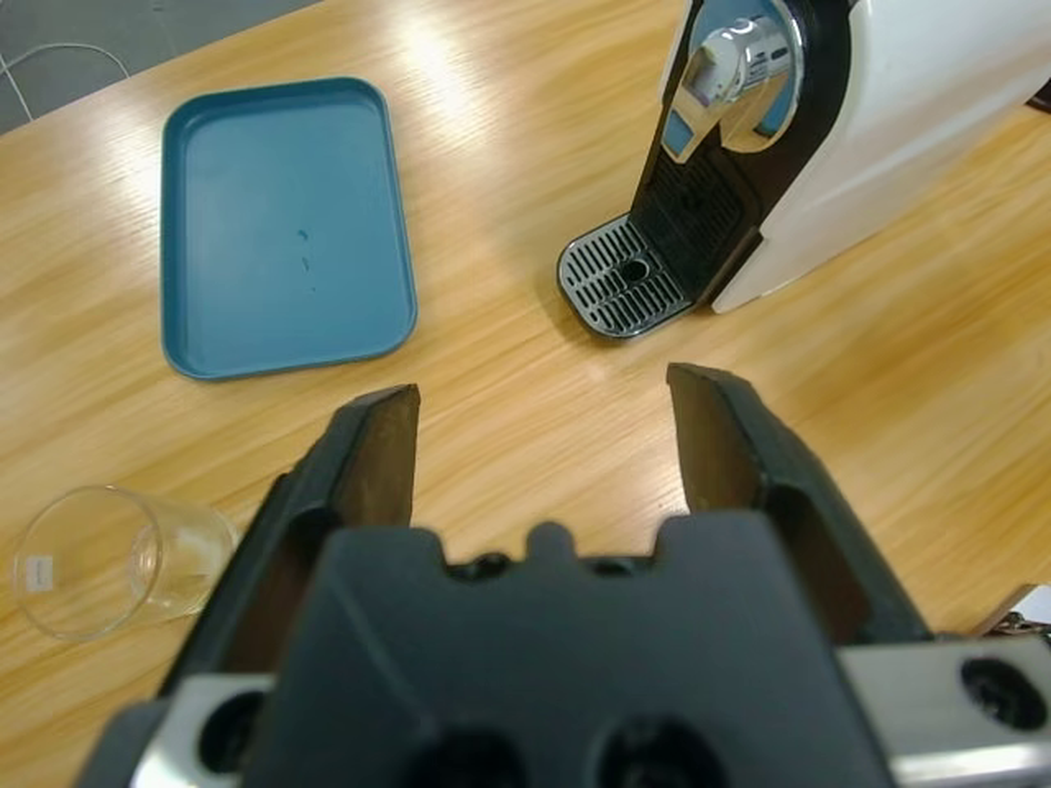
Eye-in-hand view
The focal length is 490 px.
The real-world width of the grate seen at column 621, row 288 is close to 2.8 in.
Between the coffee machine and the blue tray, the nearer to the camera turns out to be the coffee machine.
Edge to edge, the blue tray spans 6.7 in.
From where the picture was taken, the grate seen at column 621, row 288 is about 13.3 in away.
